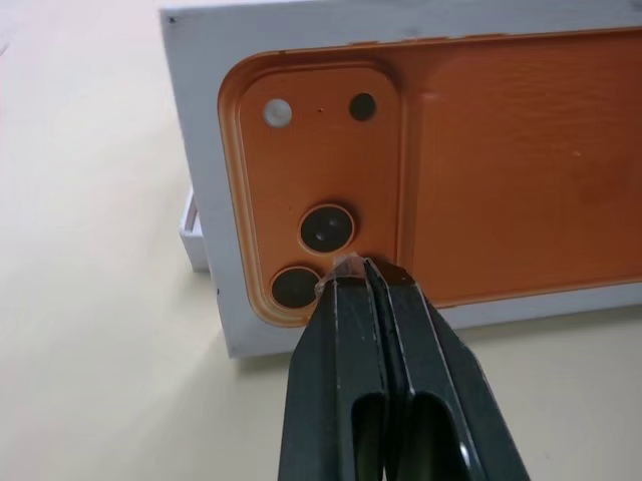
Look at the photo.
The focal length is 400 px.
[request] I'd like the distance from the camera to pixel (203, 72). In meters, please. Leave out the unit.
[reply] 0.095
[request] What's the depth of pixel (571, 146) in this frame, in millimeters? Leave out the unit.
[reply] 112
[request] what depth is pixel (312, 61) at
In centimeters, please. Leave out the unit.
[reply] 9.7
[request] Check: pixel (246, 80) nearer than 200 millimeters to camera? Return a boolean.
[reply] true
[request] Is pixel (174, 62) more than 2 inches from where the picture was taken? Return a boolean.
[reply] true
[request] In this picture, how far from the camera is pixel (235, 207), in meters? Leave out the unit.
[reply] 0.113
